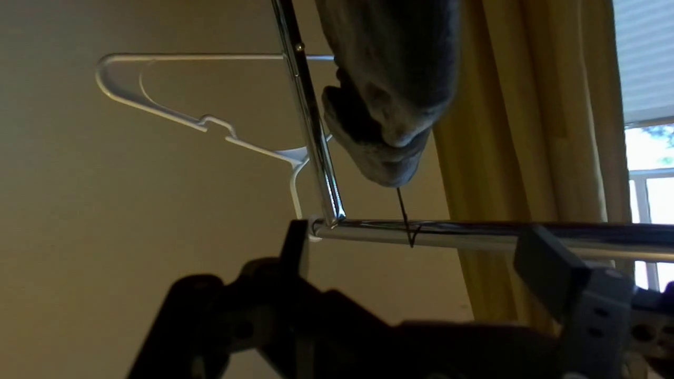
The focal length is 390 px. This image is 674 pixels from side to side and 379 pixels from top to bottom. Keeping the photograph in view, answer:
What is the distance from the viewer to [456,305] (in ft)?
5.226

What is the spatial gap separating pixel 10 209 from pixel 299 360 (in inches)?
49.31

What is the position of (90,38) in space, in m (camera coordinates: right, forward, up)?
(-0.707, 1.099, 0.433)

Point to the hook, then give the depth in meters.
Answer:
[406,223], 0.377 meters

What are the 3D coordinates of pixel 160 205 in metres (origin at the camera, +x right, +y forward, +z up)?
(-0.532, 1.153, -0.042)

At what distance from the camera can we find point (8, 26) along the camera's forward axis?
102.1 centimetres

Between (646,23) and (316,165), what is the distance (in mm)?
844

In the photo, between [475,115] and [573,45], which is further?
[475,115]

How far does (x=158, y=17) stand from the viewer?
117.7 cm

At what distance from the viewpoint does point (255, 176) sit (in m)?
1.262

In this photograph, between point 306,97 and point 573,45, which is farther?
point 573,45

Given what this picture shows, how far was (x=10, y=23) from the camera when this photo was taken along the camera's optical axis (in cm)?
102.4

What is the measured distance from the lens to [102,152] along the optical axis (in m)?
1.100

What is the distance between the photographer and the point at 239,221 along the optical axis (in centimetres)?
124.2

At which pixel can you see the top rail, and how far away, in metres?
(484, 239), 0.313 metres

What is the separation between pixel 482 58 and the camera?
1110mm

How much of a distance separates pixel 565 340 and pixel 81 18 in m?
1.377

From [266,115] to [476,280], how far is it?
3.088 ft

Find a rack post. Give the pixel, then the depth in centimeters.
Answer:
[310, 116], 41.0 centimeters

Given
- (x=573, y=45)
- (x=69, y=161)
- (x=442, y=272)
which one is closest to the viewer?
(x=573, y=45)
